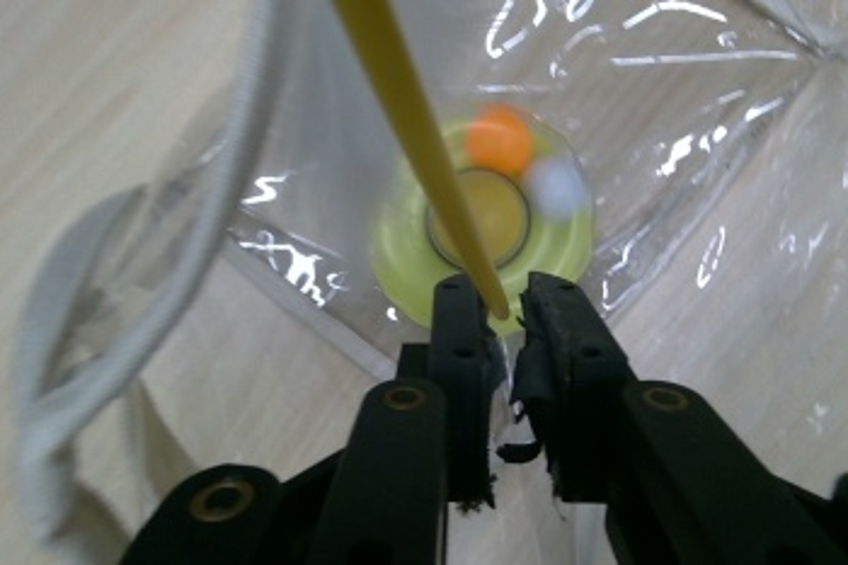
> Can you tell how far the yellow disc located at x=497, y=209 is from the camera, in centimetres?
The depth is 18.9 centimetres.
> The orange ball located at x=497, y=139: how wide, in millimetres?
That'd be about 23 millimetres.
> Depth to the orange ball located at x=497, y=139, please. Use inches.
I'd estimate 7.4 inches.
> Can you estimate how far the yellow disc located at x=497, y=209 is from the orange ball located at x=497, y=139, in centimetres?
Around 2.5 centimetres, point to point.
